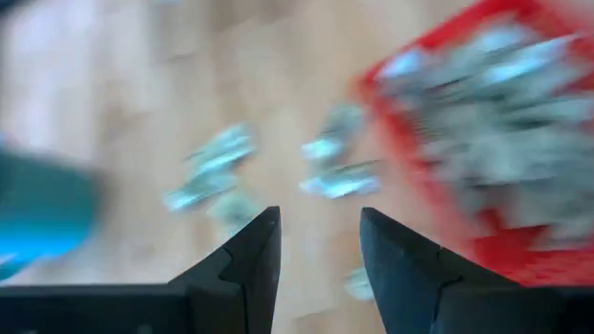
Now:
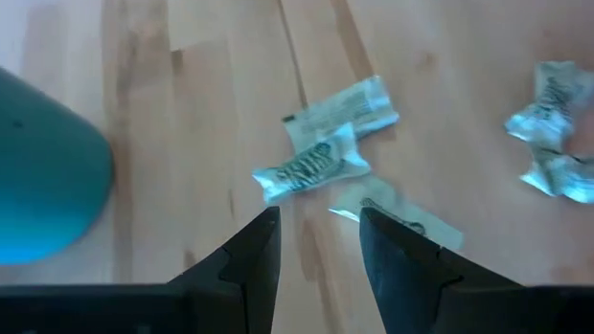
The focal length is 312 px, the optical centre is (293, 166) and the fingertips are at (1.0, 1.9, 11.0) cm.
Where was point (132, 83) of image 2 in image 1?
[108, 137]
